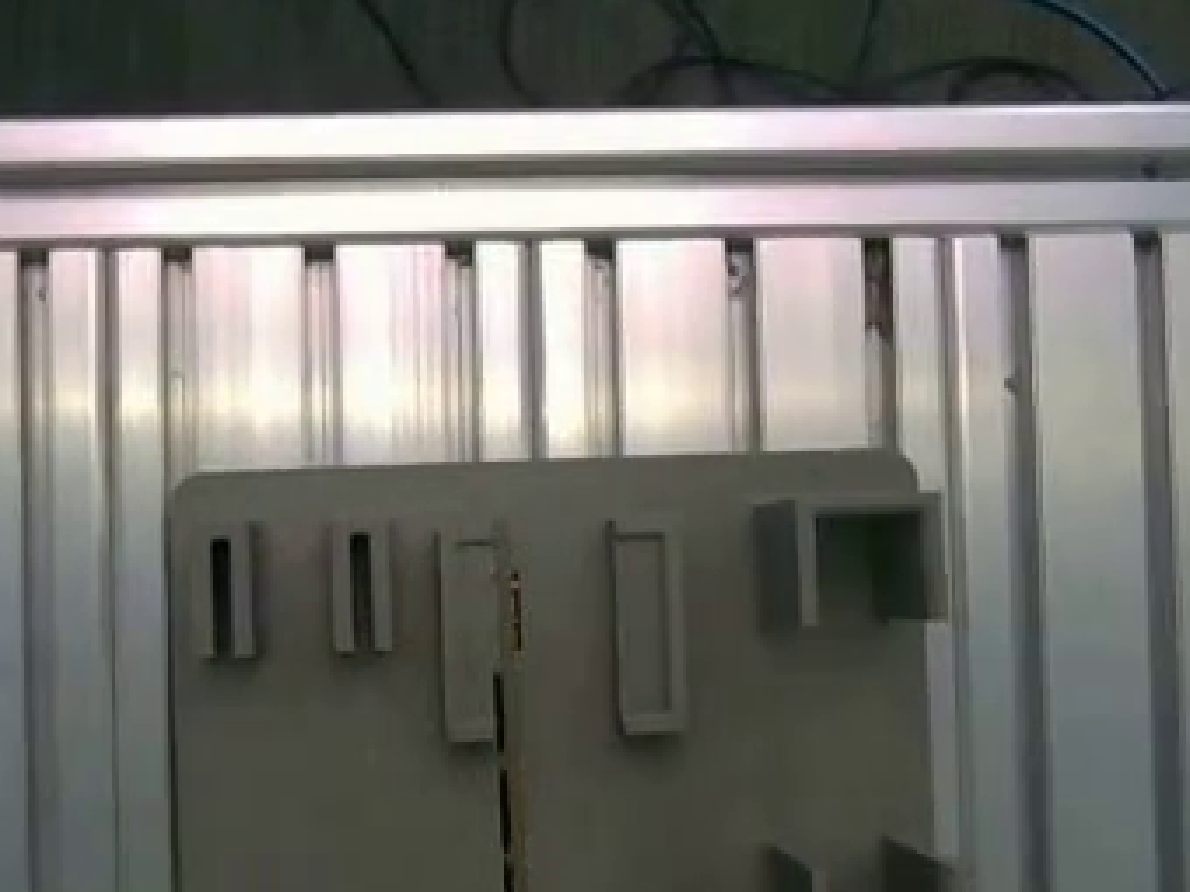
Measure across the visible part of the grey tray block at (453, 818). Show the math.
Actual size ≈ 20.7 cm
Opposite edges: (180, 828), (928, 802)
Size in the image = sqrt((928 - 180)^2 + (828 - 802)^2) = 748 px
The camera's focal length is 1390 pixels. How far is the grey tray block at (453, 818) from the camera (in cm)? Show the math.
Distance from the camera = focal length * actual size / size in the image = 1390 * 20.7 / 748 = 38.5 cm
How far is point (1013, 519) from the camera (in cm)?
39.6
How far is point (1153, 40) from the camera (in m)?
1.270
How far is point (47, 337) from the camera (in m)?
0.393
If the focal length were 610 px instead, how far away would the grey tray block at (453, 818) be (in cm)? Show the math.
Distance from the camera = focal length * actual size / size in the image = 610 * 20.7 / 748 = 16.9 cm
